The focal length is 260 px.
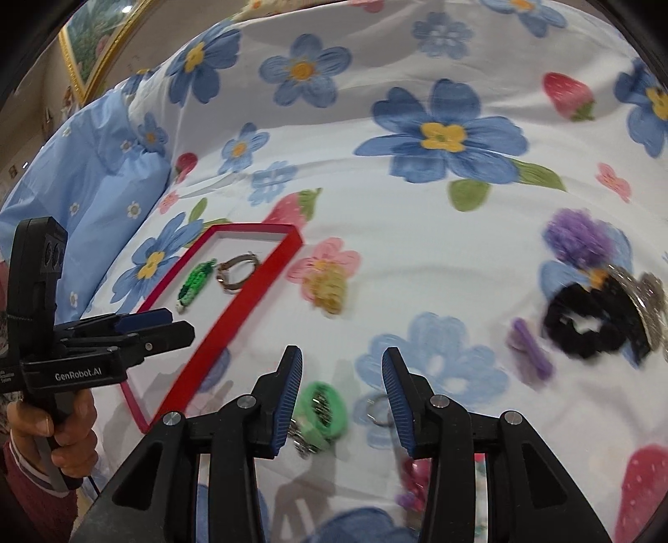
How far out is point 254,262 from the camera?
11.92 inches

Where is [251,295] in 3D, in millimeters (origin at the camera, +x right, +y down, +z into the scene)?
(-90, 9, 253)

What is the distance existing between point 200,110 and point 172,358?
0.568 m

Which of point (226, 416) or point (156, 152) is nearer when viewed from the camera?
point (226, 416)

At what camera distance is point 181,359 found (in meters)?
0.246

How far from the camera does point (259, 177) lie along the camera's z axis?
0.446m

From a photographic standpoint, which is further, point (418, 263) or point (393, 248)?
point (393, 248)

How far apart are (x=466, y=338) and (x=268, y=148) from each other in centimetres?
49.2

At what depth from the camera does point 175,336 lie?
0.479 feet

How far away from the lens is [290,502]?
4.88 inches

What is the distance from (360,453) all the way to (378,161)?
361mm

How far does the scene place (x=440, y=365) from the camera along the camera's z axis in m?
0.166

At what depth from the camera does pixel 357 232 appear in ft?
0.913

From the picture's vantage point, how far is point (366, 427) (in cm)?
15.5

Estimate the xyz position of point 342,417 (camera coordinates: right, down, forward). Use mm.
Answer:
(2, 90, 161)

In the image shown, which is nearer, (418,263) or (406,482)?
(406,482)

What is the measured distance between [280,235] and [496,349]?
0.889 ft

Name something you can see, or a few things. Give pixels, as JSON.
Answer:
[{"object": "blue pillow", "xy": [84, 180]}]
